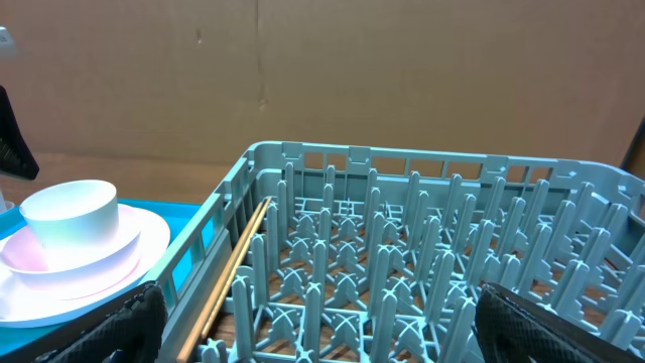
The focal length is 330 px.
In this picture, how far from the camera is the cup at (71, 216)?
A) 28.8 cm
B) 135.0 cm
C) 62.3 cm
A
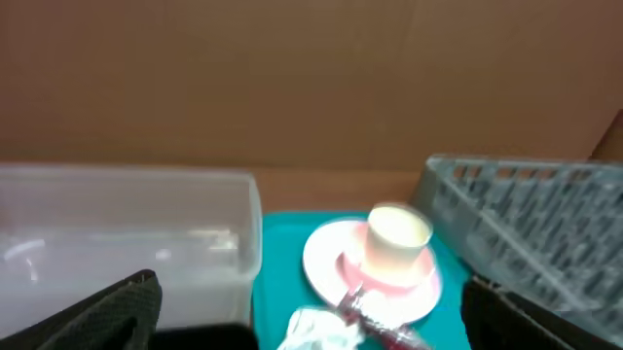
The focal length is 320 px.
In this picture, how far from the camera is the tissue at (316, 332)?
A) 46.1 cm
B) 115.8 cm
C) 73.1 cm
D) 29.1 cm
D
